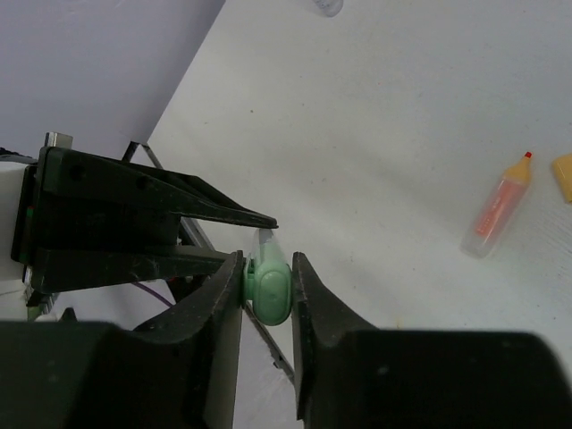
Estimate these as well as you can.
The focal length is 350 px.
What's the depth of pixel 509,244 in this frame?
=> 31.9 cm
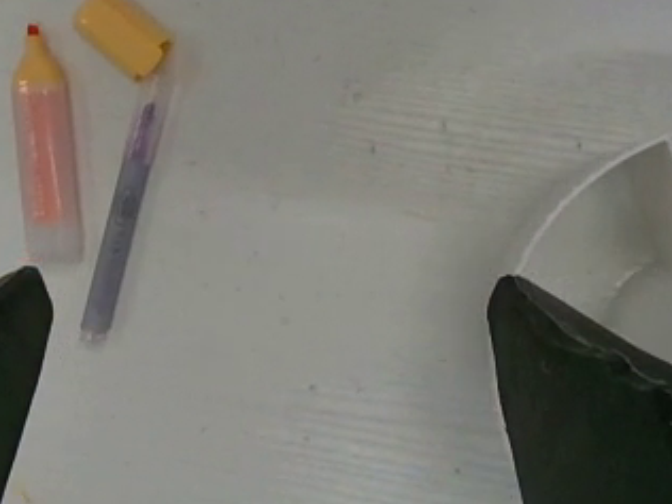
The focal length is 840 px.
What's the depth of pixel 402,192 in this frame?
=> 34.3 cm
